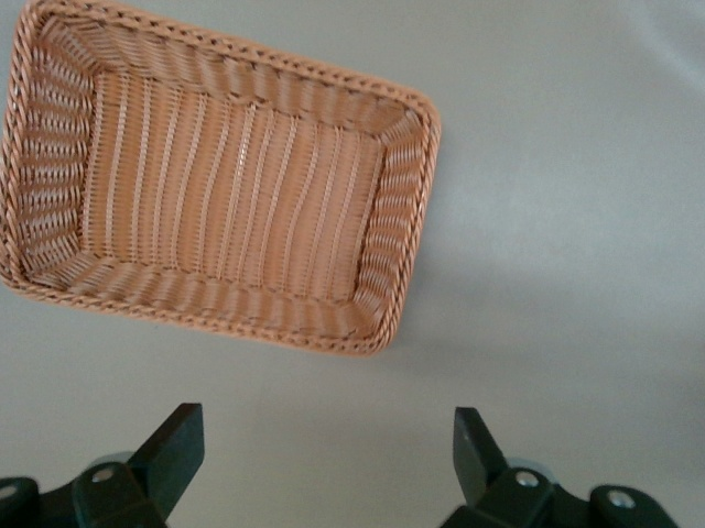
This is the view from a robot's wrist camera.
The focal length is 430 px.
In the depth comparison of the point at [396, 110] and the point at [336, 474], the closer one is the point at [396, 110].
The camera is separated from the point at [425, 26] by 0.421 m.
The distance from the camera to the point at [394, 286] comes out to 0.395 m.
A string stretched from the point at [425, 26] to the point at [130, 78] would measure 0.285 m.
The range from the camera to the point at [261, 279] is 0.433 m.
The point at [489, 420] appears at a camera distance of 0.500 m.
